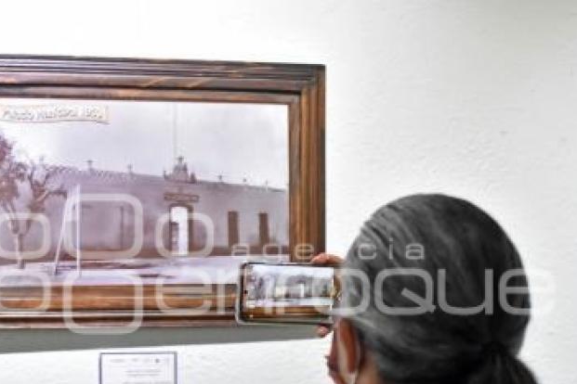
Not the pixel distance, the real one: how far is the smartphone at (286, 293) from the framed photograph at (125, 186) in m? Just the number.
0.35

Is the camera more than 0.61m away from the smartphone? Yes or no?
Yes.

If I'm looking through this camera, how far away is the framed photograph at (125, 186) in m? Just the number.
1.67

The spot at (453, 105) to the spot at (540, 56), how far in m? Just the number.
0.18

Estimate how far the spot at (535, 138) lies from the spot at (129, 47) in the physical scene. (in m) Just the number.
0.72

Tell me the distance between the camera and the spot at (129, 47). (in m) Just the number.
1.68

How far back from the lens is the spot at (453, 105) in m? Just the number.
1.75

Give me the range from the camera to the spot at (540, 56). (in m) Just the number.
1.78

